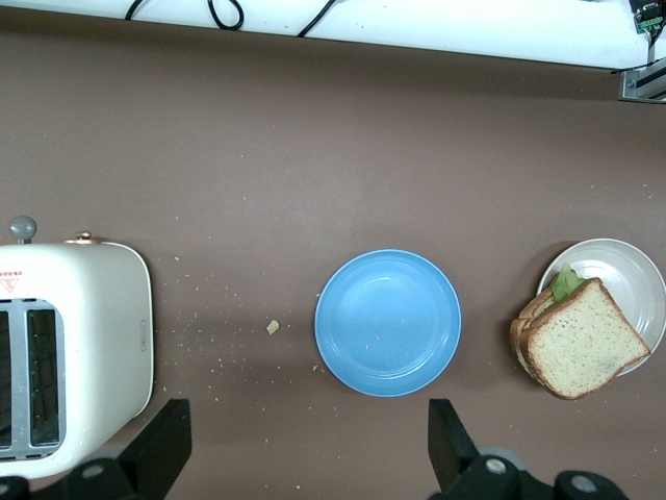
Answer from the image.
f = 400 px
- Looking from the camera, how much further away is the surface at (633, 136) than the surface at (594, 18)? (Unit: centimetres) Digits only.
= 8.7
- What's the camera's distance to the sandwich at (579, 341)? (Unit: centimetres) Digits only.
= 50.0
- Report the depth value at the beige plate at (624, 274). (Unit: centimetres) Digits only.
= 57.5
- Depth reading at the surface at (477, 234)? (Unit: centimetres) Digits only.
= 56.9
- Is the surface at (233, 268) less than 30 cm from the camera?
= no
- What's the depth to the surface at (618, 461)? (Unit: centimetres) Digits only.
= 58.9
- What's the depth of the surface at (292, 215) in this frame? (Unit: centimetres) Digits only.
= 54.9
